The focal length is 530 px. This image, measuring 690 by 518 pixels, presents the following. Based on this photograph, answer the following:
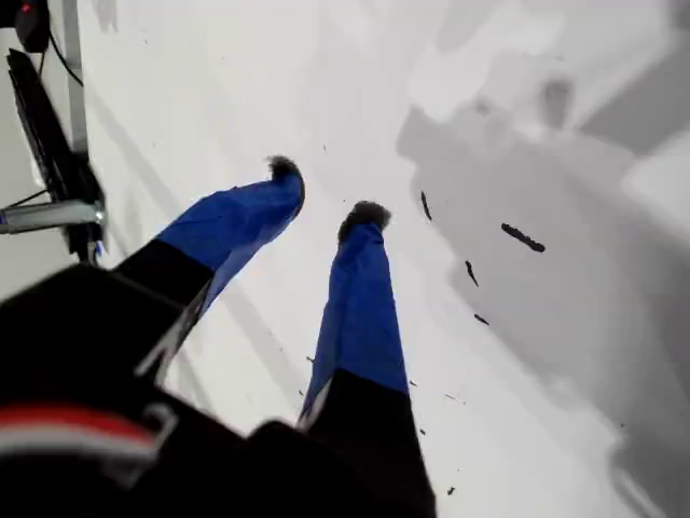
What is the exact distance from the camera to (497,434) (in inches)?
7.52

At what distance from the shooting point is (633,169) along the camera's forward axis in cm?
13.1

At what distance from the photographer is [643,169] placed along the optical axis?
0.424 feet

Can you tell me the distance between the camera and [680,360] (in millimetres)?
135
